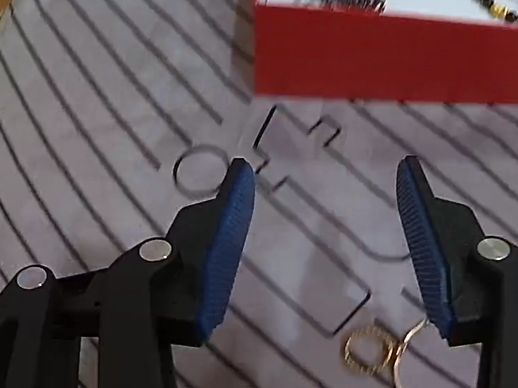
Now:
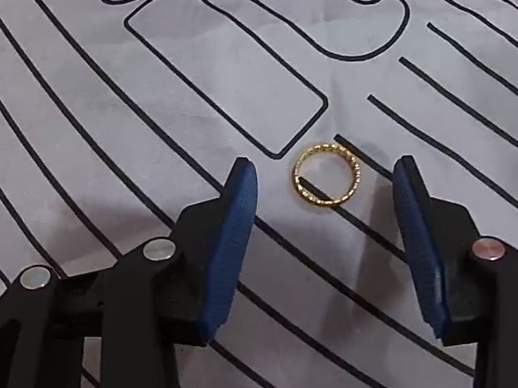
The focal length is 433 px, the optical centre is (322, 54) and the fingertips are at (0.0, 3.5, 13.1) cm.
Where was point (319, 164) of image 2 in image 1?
[361, 343]
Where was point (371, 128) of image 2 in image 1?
[400, 313]
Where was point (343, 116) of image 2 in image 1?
[382, 306]
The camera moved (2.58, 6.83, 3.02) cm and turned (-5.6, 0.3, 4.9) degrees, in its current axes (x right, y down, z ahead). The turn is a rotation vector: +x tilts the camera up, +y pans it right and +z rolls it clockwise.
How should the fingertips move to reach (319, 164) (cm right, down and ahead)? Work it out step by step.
Match in image 1: (361, 343)
Lens distortion: too large to triangulate
Estimated depth ≈ 13.1 cm
Right of the camera = (x − centre x) × depth / focal length = (319 − 322) × 13.1 / 433 = -0.1 cm
Down from the camera = (y − centre y) × depth / focal length = (164 − 54) × 13.1 / 433 = 3.3 cm
Offset = (right, down, depth) − fingertips = (-0.1, 3.3, 13.1) − (0.0, 3.5, 13.1) = (-0.1, -0.2, 0.0) cm
Between the fingers? yes
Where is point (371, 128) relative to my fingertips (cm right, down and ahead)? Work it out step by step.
Match in image 1: (400, 313)
Lens distortion: too large to triangulate
Estimated depth ≈ 13.9 cm
Right of the camera = (x − centre x) × depth / focal length = (371 − 322) × 13.9 / 433 = 1.6 cm
Down from the camera = (y − centre y) × depth / focal length = (128 − 54) × 13.9 / 433 = 2.4 cm
Offset = (right, down, depth) − fingertips = (1.6, 2.4, 13.9) − (0.0, 3.5, 13.1) = (1.6, -1.1, 0.8) cm
Between the fingers? maybe
